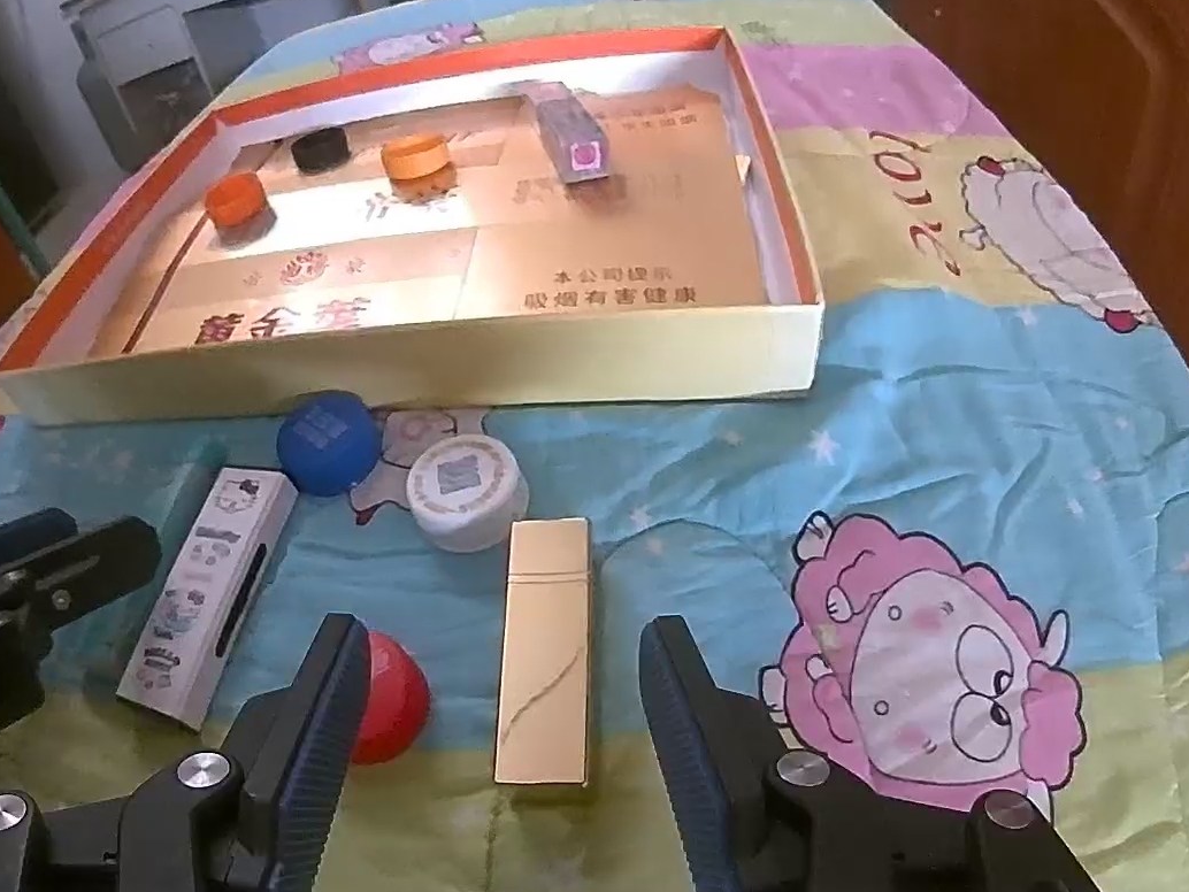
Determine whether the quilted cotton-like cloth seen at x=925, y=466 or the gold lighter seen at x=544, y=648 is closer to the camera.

It's the gold lighter.

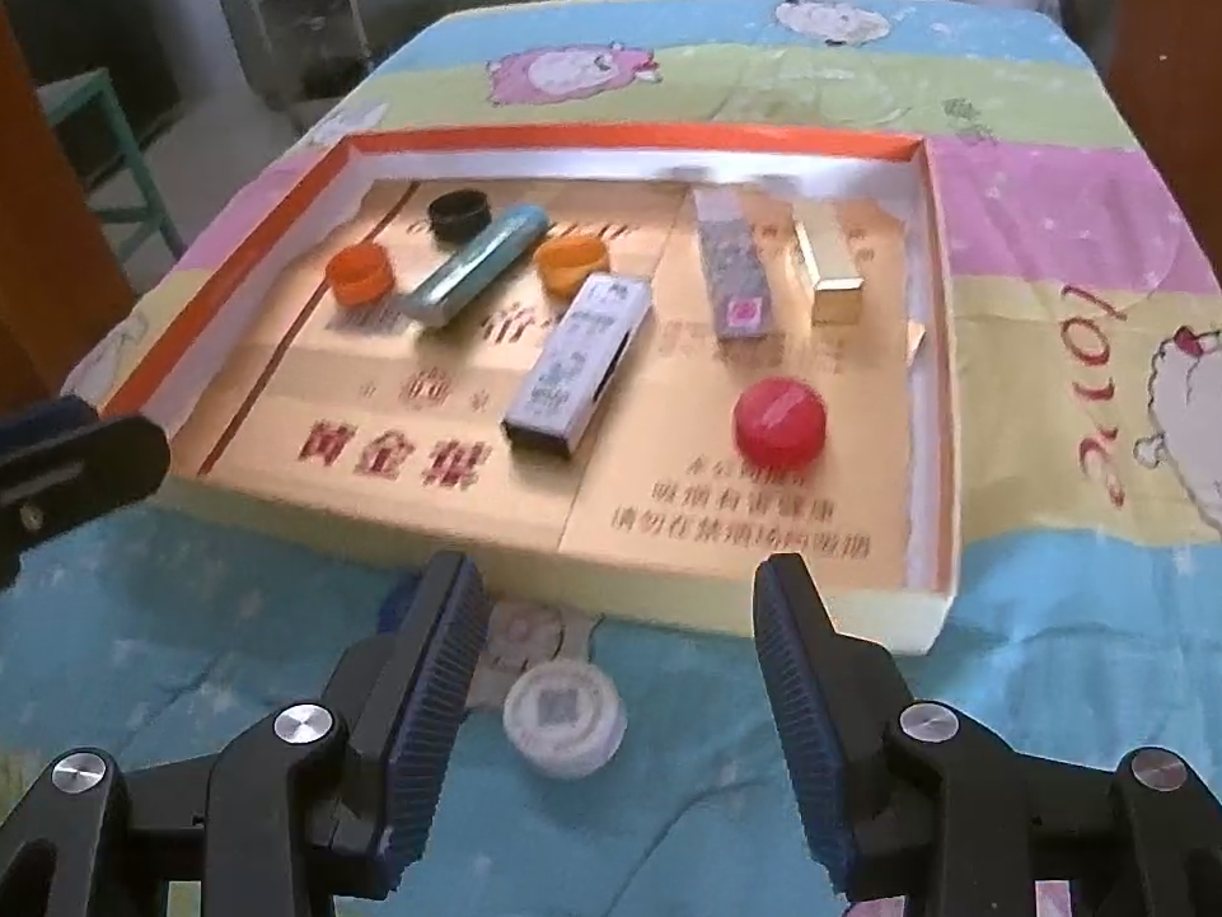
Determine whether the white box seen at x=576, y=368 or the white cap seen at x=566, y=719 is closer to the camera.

It's the white cap.

